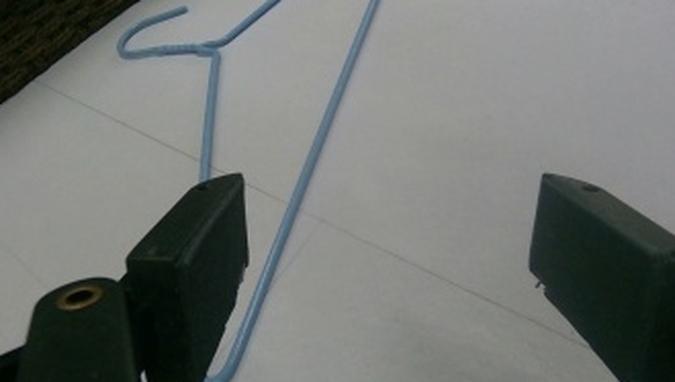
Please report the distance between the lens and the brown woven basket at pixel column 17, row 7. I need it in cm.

About 32 centimeters

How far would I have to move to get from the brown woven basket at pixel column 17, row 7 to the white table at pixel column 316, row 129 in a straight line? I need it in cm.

About 26 centimeters

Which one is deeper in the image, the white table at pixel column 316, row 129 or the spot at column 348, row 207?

The white table at pixel column 316, row 129

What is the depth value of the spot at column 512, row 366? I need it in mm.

About 143 millimeters

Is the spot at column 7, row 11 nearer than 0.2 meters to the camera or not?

No

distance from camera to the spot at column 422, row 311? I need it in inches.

About 6 inches

